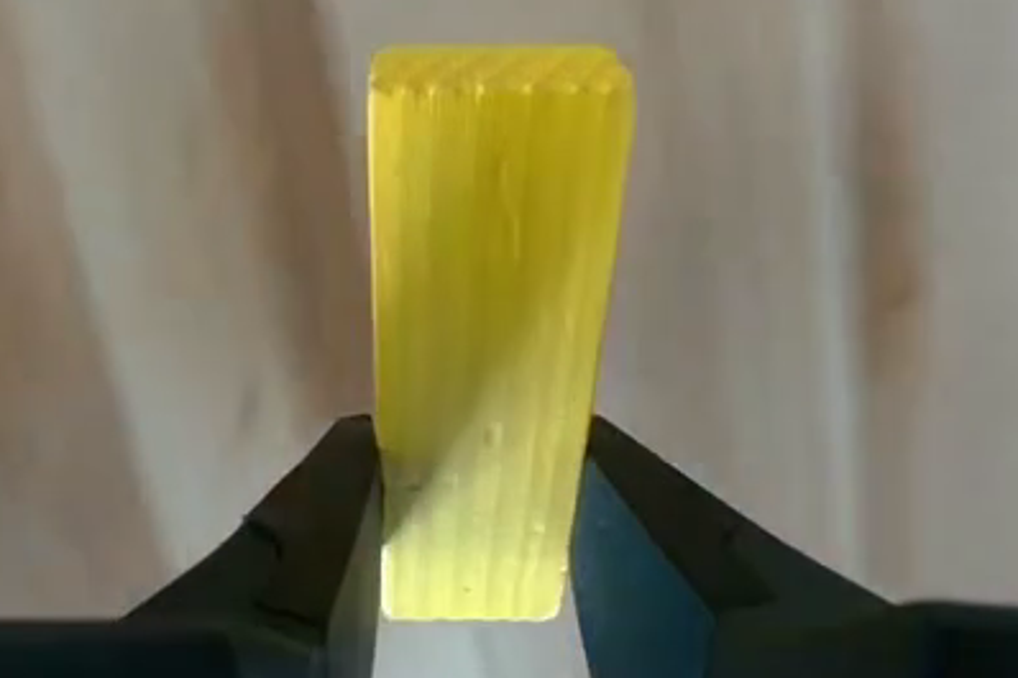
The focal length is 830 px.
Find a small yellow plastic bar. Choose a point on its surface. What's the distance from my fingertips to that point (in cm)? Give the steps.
Where the fingertips would meet: at (474, 461), depth ≈ 11.0 cm
Small yellow plastic bar: at (502, 121), depth ≈ 7.6 cm
Forward = object depth - fingertip depth = 7.6 - 11.0 = -3.4 cm
Right of the fingertips ≈ 0.0 cm
Down from the fingertips ≈ -3.7 cm
Total distance = √(forward² + right² + down²) = √((-3.4)² + 0.0² + (-3.7)²) = 5.0 cm
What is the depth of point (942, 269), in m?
0.15
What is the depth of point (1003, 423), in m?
0.17
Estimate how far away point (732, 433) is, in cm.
15.3
